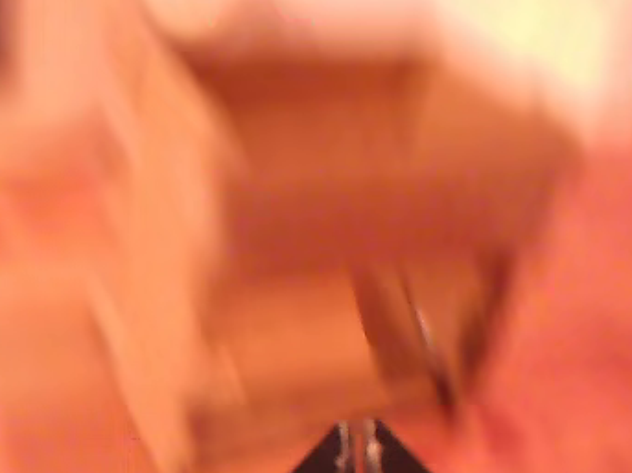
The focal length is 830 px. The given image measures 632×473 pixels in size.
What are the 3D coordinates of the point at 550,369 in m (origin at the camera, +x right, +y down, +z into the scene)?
(0.134, 0.076, 0.472)

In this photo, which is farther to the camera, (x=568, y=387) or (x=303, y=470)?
(x=568, y=387)

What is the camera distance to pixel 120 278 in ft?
1.271

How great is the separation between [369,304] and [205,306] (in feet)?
0.463

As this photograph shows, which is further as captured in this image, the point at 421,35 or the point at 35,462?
the point at 421,35

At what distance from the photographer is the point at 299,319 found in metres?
0.405

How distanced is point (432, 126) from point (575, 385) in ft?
0.572

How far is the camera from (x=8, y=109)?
0.520m

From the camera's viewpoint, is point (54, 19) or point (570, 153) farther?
point (54, 19)

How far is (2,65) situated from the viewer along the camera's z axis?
502 millimetres

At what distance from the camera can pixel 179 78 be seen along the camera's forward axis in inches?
12.03

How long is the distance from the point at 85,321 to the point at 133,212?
109 mm

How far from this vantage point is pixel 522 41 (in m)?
0.819

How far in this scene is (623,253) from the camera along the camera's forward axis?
23.80 inches

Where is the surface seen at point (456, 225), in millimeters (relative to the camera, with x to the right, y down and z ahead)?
(56, -4, 332)

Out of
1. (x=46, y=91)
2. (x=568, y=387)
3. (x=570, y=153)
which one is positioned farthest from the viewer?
(x=46, y=91)

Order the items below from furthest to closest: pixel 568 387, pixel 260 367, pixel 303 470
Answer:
1. pixel 568 387
2. pixel 260 367
3. pixel 303 470

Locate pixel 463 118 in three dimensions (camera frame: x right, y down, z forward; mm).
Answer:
(68, -54, 384)

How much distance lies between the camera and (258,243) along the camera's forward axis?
29.2 centimetres

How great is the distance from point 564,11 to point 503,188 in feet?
1.774

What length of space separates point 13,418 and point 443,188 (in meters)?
0.219

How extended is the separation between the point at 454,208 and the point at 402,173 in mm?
33

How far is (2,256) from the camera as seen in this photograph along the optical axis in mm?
475
